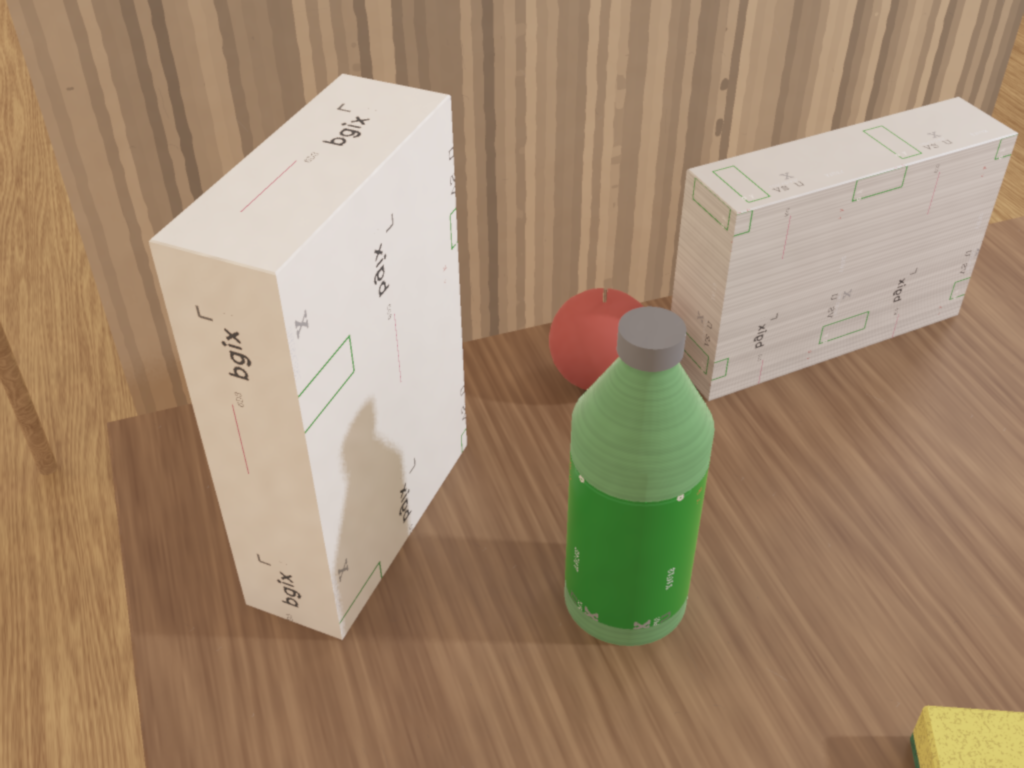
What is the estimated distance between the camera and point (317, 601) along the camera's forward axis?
0.583 meters

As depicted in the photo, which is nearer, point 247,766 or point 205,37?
point 247,766

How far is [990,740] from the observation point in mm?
521

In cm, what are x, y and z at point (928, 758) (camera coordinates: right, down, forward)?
(19.5, 17.5, 52.2)

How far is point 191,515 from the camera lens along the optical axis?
2.185 feet

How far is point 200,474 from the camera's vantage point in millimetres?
691

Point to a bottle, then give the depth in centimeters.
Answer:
[636, 486], 51.3 centimeters

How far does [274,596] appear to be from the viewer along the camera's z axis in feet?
1.963

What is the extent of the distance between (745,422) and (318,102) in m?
0.346

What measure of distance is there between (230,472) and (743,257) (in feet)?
1.063

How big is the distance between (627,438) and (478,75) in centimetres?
57.0

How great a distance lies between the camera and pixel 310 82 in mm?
936

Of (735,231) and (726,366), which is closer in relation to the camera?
(735,231)

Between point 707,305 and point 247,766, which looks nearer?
point 247,766

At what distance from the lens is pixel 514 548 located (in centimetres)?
64.6

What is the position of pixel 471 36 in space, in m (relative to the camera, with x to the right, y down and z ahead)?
(-0.035, -0.299, 0.958)

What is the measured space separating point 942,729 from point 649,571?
15.4 centimetres

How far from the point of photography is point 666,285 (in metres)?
1.224
